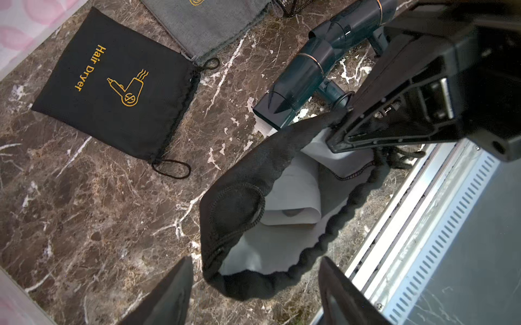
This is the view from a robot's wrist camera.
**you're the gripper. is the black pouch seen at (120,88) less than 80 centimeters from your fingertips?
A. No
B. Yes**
B. Yes

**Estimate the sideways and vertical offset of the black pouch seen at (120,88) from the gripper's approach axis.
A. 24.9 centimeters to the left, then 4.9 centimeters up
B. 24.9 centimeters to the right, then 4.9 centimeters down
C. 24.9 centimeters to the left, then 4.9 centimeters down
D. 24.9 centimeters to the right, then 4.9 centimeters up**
A. 24.9 centimeters to the left, then 4.9 centimeters up

